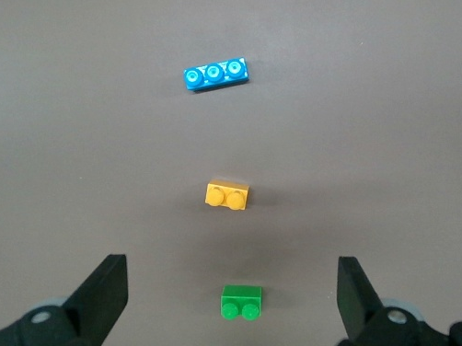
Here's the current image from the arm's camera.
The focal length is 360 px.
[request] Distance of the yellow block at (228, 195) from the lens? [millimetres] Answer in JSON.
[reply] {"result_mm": 543}
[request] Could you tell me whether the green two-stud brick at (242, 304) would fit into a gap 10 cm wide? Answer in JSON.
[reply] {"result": true}
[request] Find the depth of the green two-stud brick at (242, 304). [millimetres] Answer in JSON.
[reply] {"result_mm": 551}
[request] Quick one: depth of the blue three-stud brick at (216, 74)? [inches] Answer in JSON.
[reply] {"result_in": 21.0}
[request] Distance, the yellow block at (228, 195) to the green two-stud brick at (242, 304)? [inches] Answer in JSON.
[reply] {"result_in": 6.8}
